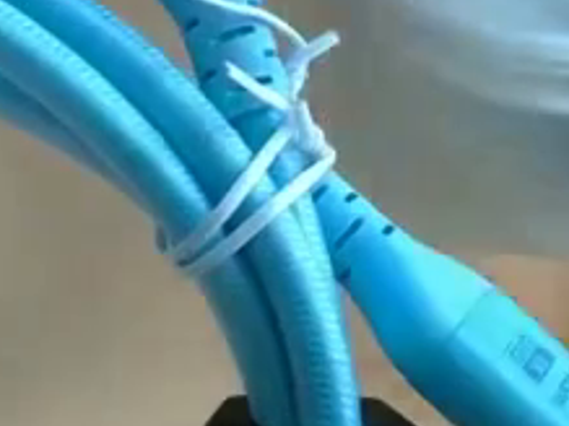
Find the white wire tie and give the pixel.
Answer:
(302, 131)

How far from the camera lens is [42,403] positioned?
0.182 metres

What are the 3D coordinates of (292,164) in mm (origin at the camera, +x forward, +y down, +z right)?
(91, -5, 1)

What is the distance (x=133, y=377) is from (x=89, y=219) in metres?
0.038

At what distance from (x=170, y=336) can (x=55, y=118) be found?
0.353ft

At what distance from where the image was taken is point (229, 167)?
89mm

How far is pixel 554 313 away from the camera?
23.1cm

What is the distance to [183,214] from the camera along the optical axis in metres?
0.088

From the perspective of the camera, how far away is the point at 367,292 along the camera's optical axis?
0.310ft

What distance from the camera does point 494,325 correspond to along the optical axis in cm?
9.4

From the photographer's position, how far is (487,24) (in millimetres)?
184

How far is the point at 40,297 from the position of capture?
7.22 inches

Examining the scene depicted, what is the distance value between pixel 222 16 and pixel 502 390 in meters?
0.050

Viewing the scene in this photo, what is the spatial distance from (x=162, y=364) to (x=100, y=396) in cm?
1.6

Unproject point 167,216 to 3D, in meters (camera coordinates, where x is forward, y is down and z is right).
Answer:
(0.089, 0.001, -0.012)
